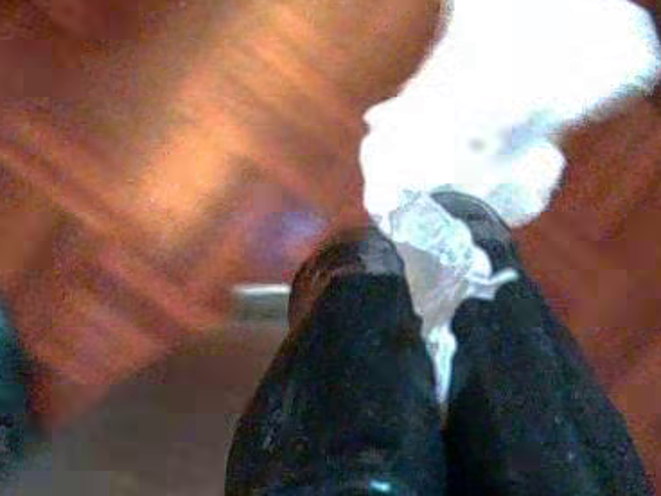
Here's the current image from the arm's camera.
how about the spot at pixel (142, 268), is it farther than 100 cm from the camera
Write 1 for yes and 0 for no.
0

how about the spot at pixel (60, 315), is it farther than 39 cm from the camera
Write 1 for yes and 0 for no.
1

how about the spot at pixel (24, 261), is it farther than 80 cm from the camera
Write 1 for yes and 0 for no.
0

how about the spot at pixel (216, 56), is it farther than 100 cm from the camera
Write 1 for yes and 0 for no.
0

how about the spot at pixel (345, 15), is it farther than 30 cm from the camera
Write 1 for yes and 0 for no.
1

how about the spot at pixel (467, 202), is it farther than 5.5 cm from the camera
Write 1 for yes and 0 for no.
1

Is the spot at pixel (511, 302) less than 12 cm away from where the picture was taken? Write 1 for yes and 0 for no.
1

